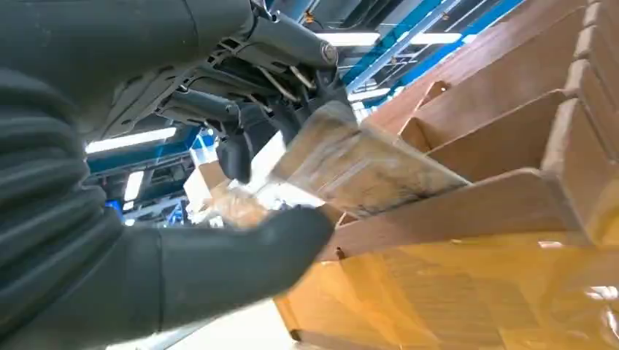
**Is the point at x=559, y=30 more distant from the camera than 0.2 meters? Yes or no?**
no

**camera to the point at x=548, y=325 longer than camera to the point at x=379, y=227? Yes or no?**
no

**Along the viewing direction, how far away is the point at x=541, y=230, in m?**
0.08 meters

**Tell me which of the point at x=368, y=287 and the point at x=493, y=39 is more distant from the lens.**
the point at x=493, y=39

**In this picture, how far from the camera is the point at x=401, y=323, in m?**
0.14 meters

